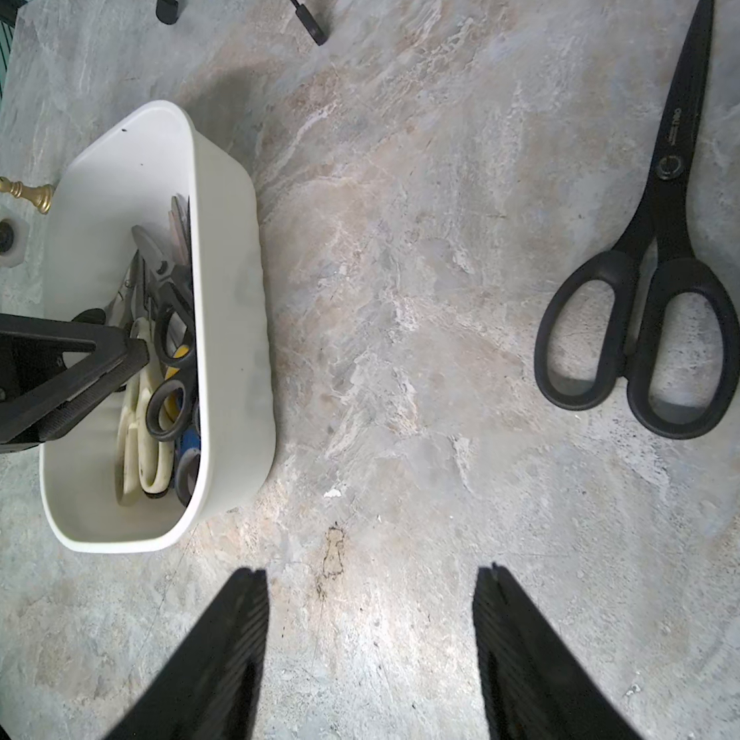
* **forward distance from fingertips along the approach axis to the white storage box at (237,288):** 180 millimetres
* **the white storage box at (237,288) horizontal side vs hand:** left
